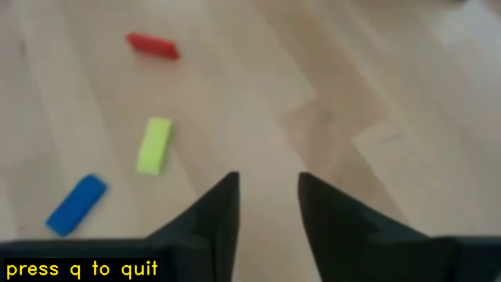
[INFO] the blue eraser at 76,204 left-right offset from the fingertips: 6.1 inches left
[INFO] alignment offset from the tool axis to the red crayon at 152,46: 4.2 inches left; 2.1 inches up
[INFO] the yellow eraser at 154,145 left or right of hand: left
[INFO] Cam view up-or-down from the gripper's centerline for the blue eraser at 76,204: down
